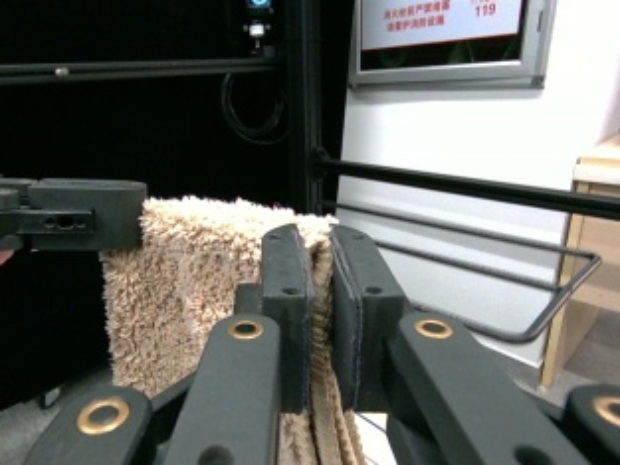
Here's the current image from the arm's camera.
distance camera to the surface at <84, 378> ... 141 centimeters
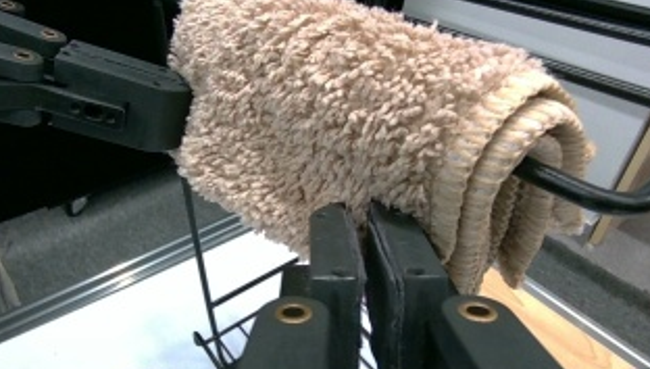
distance camera to the surface at <615, 278> ... 123 centimeters
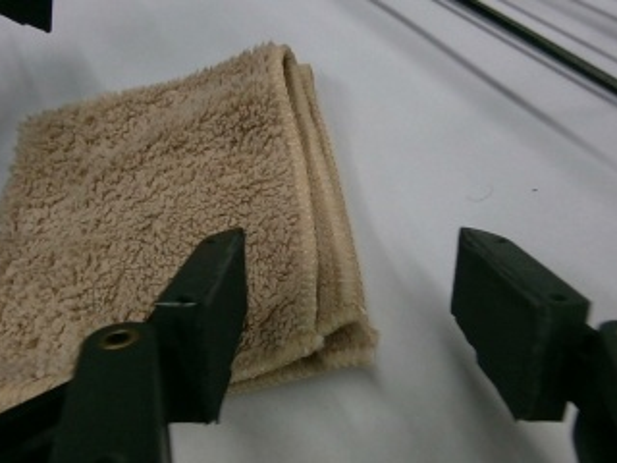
distance camera to the surface at <257, 359> ... 11 centimeters
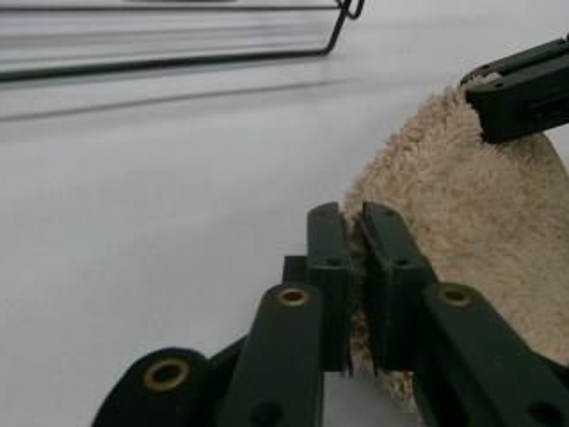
distance camera to the surface at <80, 207> ... 16 centimeters
